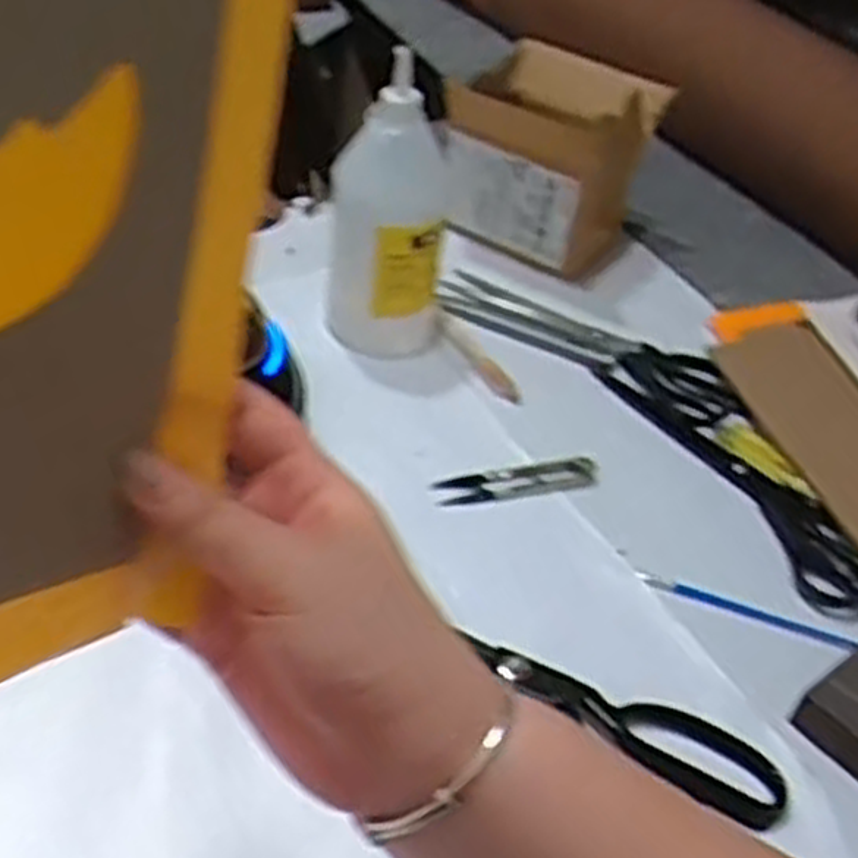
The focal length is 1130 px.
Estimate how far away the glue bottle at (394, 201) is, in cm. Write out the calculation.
Edges: (396, 46), (384, 358)
Real span ≈ 20.5 cm
Apparent span = √((396 - 384)² + (358 - 46)²) = 312 px
Distance from the camera = focal length × real span / apparent span = 1130 × 20.5 / 312 = 74.2 cm
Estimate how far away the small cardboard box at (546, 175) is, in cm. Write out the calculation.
Edges: (444, 86), (640, 162)
Real span ≈ 16.1 cm
Apparent span = √((640 - 444)² + (162 - 86)²) = 210 px
Distance from the camera = focal length × real span / apparent span = 1130 × 16.1 / 210 = 86.6 cm
